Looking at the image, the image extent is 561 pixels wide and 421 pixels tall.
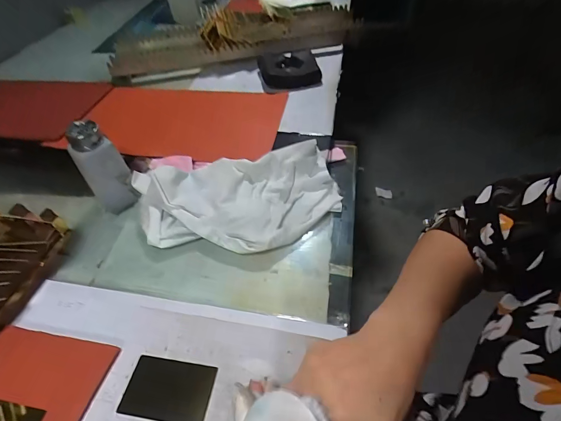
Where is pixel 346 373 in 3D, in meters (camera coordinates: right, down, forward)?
(0.045, 0.112, 0.225)

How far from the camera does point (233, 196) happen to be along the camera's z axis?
18.10 inches

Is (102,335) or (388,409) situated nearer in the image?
(388,409)

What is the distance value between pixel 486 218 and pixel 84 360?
421 millimetres

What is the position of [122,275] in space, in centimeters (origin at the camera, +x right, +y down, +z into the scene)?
(-20.0, 8.2, 41.3)

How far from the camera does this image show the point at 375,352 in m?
0.236

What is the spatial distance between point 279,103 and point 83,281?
435 mm

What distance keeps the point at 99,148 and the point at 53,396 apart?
28.5 cm

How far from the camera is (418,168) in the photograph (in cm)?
113.6

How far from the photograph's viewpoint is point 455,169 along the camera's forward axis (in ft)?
3.798

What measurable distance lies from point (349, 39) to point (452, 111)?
40.6cm

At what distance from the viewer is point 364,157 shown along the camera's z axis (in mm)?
1043

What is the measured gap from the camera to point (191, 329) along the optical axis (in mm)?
355

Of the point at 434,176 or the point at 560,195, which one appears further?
the point at 434,176

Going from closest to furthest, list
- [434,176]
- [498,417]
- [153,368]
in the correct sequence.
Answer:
[498,417] → [153,368] → [434,176]

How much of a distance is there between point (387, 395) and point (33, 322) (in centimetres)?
38.6

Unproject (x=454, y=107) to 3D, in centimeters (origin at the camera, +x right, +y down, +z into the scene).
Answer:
(50.1, -29.8, 94.1)

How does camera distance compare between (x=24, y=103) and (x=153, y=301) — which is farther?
(x=24, y=103)

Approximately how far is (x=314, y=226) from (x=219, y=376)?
0.705ft

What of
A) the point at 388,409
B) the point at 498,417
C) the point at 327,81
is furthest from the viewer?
the point at 327,81

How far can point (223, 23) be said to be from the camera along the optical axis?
2.470ft

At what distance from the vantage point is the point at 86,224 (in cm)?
49.1

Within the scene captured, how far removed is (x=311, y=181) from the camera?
482 millimetres
